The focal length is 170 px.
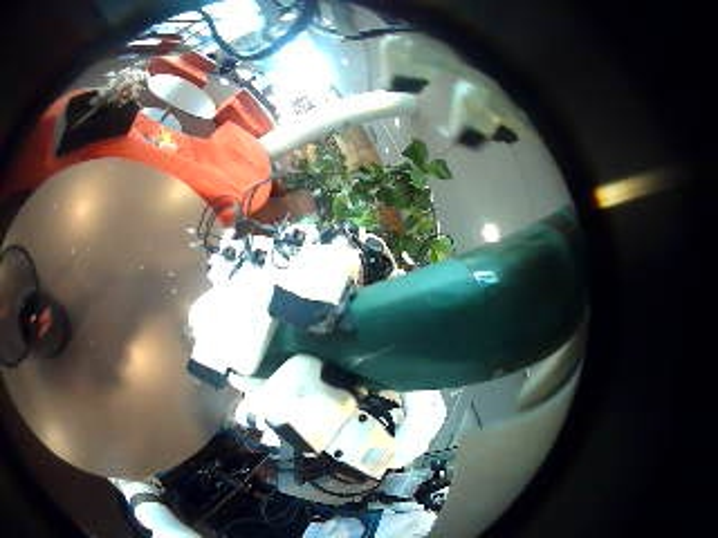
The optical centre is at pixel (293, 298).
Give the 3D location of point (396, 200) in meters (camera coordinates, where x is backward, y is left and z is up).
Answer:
(-1.214, -0.936, 0.880)

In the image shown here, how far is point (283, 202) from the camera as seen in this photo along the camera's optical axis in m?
2.980

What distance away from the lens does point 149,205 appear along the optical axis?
359 millimetres

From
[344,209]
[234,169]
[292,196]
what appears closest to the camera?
[344,209]

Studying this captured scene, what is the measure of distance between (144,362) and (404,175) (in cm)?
196.2

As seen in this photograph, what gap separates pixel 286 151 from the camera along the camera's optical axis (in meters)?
2.202

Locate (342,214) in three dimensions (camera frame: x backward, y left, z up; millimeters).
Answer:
(-999, -330, 553)

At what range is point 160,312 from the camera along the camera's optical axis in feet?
1.208

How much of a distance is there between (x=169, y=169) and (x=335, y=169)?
1919 millimetres

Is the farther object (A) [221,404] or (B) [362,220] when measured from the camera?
(B) [362,220]

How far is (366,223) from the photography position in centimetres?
84.6

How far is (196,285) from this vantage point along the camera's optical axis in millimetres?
485

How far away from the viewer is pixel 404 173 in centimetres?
103.9

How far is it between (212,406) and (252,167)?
2189 mm

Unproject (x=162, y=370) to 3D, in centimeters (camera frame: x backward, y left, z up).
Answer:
(-33.6, 32.4, -18.3)

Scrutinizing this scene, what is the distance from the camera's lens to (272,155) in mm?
2217

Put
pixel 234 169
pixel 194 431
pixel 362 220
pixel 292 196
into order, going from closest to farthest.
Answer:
pixel 194 431
pixel 362 220
pixel 234 169
pixel 292 196

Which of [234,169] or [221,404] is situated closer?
[221,404]

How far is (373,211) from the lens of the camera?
33.09 inches

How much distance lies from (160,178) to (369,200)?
2098mm

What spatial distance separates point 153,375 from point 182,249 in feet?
1.215

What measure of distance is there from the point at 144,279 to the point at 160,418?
1.167ft

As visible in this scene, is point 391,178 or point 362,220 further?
point 391,178
